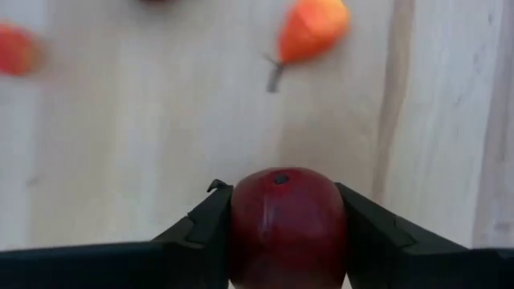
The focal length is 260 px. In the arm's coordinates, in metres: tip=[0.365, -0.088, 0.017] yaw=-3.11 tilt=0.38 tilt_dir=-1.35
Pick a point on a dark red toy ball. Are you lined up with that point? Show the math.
Dark red toy ball: at (287, 221)
Spot straight below the gripper: (283, 192)
Error right in the image ≈ 0.001 m
Error up in the image ≈ -0.003 m
Image right, in the arm's axes = (cos(yaw), sin(yaw)) = (cos(-3.11), sin(-3.11)) = (-1.000, -0.032)
Image up, in the arm's axes = (-sin(yaw), cos(yaw)) = (0.032, -1.000)
Move = error right · image right + error up · image up = 0.001 · (-1.000, -0.032) + (-0.003) · (0.032, -1.000) = (-0.001, 0.003) m
Goal = tip + move = (0.365, -0.088) + (-0.001, 0.003) = (0.364, -0.085) m
Distance to move = √((-0.001)² + 0.003²) = 0.003 m
Lined up (within 0.02 m)? 0.003 < 0.02, so yes
